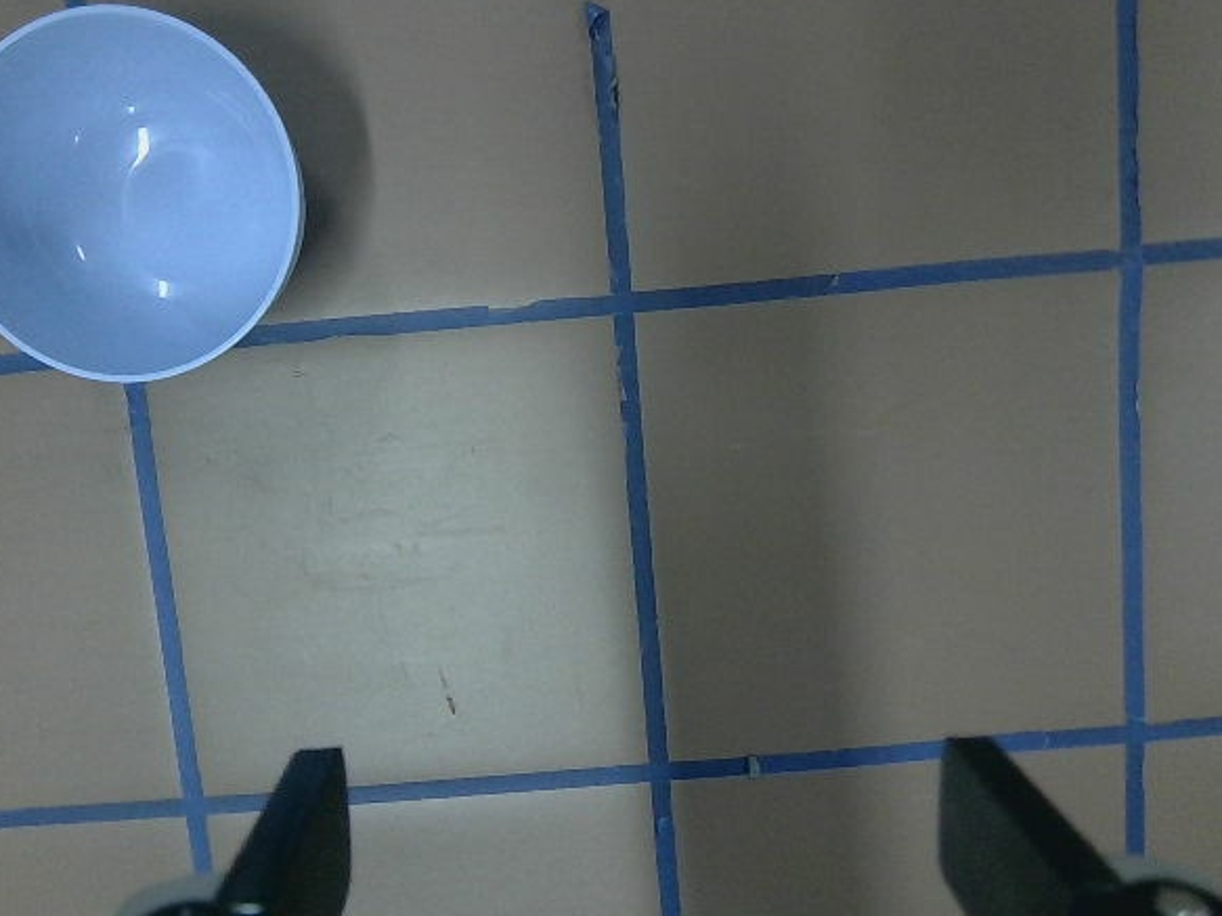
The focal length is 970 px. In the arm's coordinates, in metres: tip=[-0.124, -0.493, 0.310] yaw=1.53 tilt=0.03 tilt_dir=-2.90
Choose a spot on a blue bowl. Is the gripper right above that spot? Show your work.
Blue bowl: pixel (120, 193)
Where the gripper would land: (596, 477)
Error right in the picture ~ -0.220 m
Error up in the picture ~ 0.139 m
Picture right, in the arm's axes = (cos(yaw), sin(yaw)) = (cos(1.53), sin(1.53)) = (0.041, 0.999)
Picture up, in the arm's axes = (-sin(yaw), cos(yaw)) = (-0.999, 0.041)
Move = error right * picture right + error up * picture up = -0.220 * (0.041, 0.999) + 0.139 * (-0.999, 0.041) = (-0.148, -0.214) m
Target = tip + move = (-0.124, -0.493) + (-0.148, -0.214) = (-0.272, -0.707) m
Distance to move = sqrt((-0.148)**2 + (-0.214)**2) = 0.260 m
Lined up (within 0.02 m)? 0.260 >= 0.02, so no
